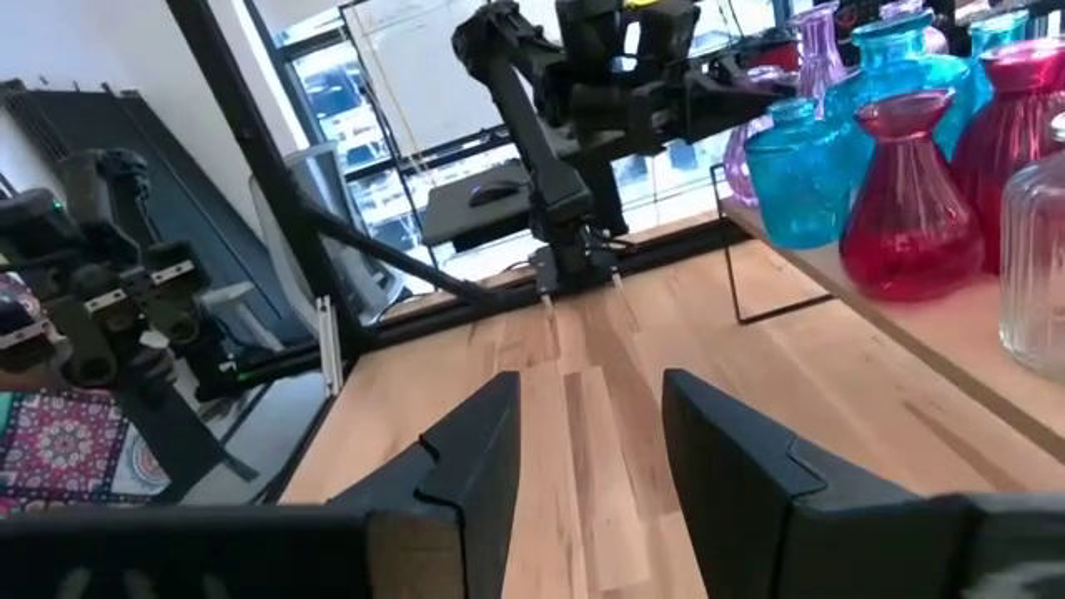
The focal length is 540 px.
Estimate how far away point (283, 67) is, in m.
3.174
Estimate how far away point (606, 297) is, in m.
0.764
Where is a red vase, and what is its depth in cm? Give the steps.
Position in the image: (911, 243)
Edge pixels: (881, 100), (921, 297)
Size in pixels = √((921 − 881)² + (297 − 100)²) = 201 px
Real size ≈ 10.4 cm
Distance = focal length × real size / size in pixels = 540 × 10.4 / 201 = 27.9 cm
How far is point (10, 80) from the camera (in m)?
2.538
